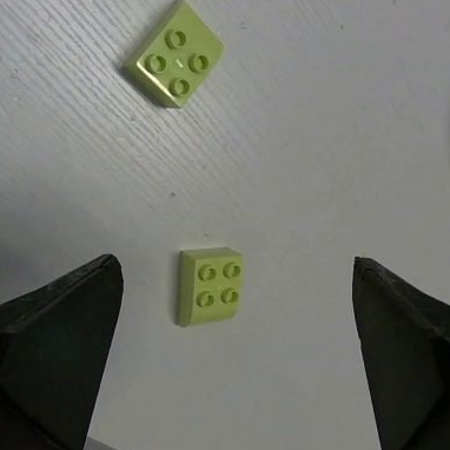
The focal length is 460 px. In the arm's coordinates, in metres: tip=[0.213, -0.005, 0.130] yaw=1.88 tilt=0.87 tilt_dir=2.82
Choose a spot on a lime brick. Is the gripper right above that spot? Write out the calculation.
Lime brick: at (211, 285)
Going straight down, the gripper lands at: (113, 206)
Error right in the picture: about 0.047 m
Error up in the picture: about -0.049 m
Picture right, in the arm's axes = (cos(yaw), sin(yaw)) = (cos(1.88), sin(1.88)) = (-0.304, 0.953)
Picture up, in the arm's axes = (-sin(yaw), cos(yaw)) = (-0.953, -0.304)
Move = error right * picture right + error up * picture up = 0.047 * (-0.304, 0.953) + (-0.049) * (-0.953, -0.304) = (0.032, 0.060) m
New position = tip + move = (0.213, -0.005) + (0.032, 0.060) = (0.245, 0.055) m
Distance to move = sqrt(0.032^2 + 0.060^2) = 0.068 m
Lined up (within 0.02 m)? 0.068 >= 0.02, so no
